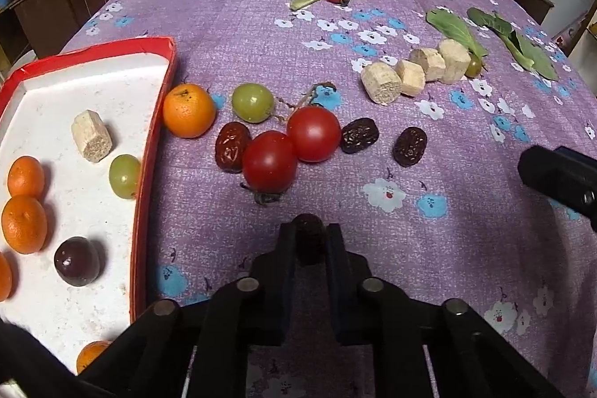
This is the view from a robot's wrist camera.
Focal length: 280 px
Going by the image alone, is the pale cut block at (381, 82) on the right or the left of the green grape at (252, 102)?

Right.

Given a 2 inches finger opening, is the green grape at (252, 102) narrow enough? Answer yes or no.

Yes.

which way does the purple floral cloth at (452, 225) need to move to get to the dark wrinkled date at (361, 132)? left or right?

Left.

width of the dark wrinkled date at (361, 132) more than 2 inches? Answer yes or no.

No.

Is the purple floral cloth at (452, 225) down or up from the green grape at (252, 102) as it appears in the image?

Down.

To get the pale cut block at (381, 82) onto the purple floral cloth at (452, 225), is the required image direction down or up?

Down.

